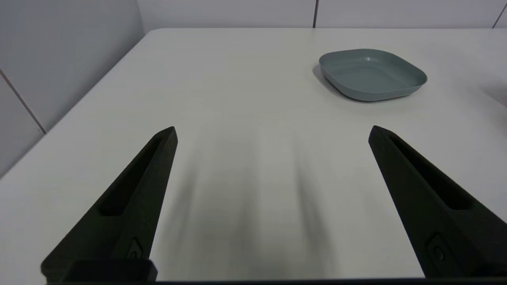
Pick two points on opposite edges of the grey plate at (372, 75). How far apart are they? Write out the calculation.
Physical size ≈ 14.0 cm
Edges: (324, 75), (425, 75)
Size in pixels = 425 - 324 = 101 px
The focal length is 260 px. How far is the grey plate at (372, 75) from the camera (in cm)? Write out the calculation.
Distance from the camera = focal length · physical size / size in pixels = 260 · 14.0 / 101 = 36.0 cm
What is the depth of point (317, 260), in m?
0.19
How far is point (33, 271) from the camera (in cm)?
18.2
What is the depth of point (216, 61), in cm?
44.7
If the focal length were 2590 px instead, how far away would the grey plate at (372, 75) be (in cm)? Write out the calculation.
Distance from the camera = focal length · physical size / size in pixels = 2590 · 14.0 / 101 = 359.0 cm
